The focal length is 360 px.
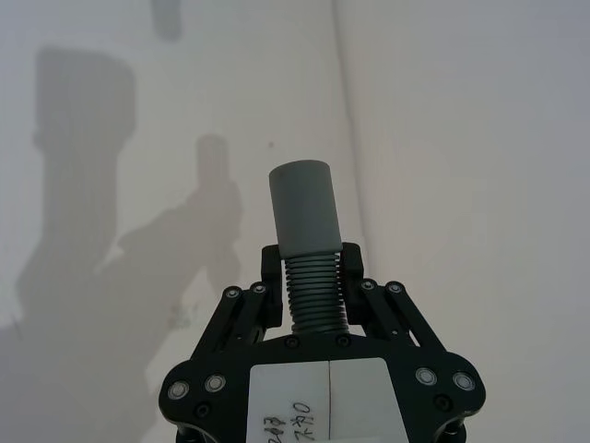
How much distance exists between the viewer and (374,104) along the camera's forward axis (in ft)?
1.21

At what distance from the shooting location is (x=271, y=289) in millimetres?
150

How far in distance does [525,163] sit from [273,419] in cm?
36.4

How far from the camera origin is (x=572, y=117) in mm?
347

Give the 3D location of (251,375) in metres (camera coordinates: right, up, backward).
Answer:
(-0.013, -0.044, -0.103)

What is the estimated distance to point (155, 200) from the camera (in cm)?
19.7

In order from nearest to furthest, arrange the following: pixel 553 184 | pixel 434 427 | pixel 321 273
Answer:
pixel 434 427 → pixel 321 273 → pixel 553 184

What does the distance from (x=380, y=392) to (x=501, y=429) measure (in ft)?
1.25

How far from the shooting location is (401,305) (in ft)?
0.46

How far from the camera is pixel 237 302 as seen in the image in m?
0.14

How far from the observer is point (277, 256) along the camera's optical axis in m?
0.16

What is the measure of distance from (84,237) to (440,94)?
13.31 inches

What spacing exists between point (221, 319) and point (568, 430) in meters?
0.42

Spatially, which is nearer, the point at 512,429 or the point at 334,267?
the point at 334,267

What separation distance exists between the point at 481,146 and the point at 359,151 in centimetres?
12.0

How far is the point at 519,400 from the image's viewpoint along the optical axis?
37.2cm

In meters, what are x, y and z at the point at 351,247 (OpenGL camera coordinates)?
(0.024, -0.011, -0.157)

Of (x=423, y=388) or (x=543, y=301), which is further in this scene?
(x=543, y=301)

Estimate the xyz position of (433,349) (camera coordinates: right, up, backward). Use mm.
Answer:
(42, -40, -111)

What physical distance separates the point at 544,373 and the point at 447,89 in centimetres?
30.5

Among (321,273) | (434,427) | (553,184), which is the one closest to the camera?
(434,427)

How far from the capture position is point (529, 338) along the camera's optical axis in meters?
0.37

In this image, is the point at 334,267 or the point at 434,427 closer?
the point at 434,427
